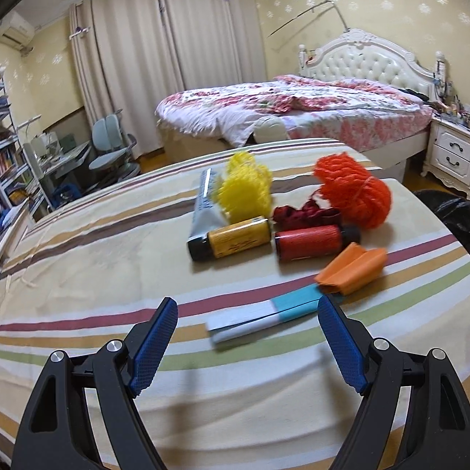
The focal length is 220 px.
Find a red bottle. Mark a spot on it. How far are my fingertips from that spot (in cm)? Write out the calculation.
Where the fingertips would meet: at (246, 300), depth ≈ 13.1 cm
Red bottle: at (311, 240), depth ≈ 16.0 cm
Ahead = object depth - fingertip depth = 16.0 - 13.1 = 2.9 cm
Right of the fingertips ≈ 4.8 cm
Down from the fingertips ≈ -3.6 cm
Total distance = √(ahead² + right² + down²) = √(2.9² + 4.8² + (-3.6)²) = 6.7 cm
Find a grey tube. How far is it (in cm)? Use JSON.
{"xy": [203, 204], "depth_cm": 21.5}
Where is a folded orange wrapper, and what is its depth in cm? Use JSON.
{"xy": [353, 269], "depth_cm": 13.8}
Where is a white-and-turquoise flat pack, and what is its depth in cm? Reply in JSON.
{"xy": [263, 313], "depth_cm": 13.5}
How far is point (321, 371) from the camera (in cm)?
10.8
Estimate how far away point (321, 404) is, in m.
0.094
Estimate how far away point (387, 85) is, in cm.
142.7
